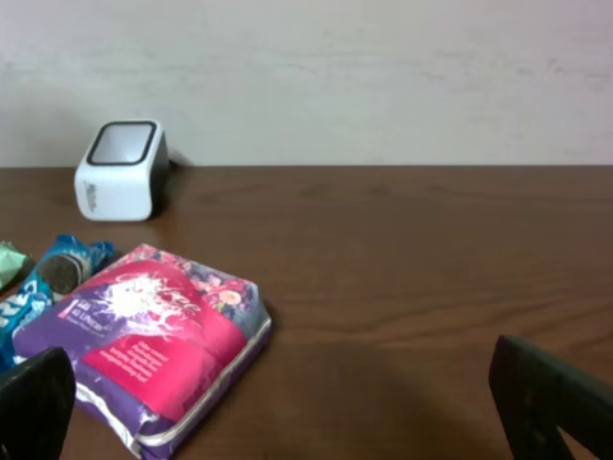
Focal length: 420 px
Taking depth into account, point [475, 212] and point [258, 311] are 12.4 inches apart.
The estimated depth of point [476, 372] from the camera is 11.8 inches.
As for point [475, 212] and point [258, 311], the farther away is point [475, 212].
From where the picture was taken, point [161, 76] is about 21.2 inches away.
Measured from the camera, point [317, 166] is 23.8 inches away.
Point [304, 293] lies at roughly 14.5 inches from the camera.
